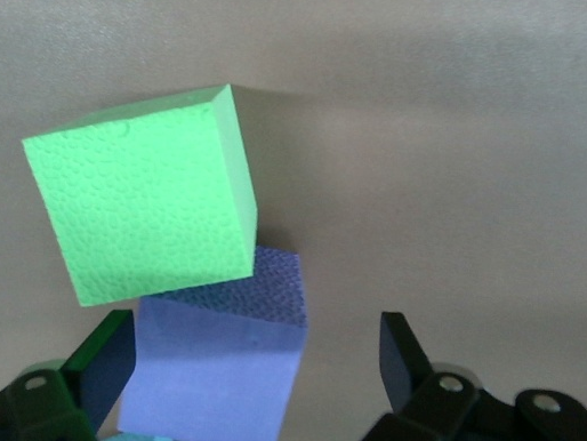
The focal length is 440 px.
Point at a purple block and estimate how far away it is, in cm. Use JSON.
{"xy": [218, 346], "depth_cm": 15.8}
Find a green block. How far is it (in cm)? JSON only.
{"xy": [145, 186], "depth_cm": 13.9}
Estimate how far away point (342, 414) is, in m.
0.24
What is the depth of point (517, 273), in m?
0.22
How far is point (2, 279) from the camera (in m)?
0.21
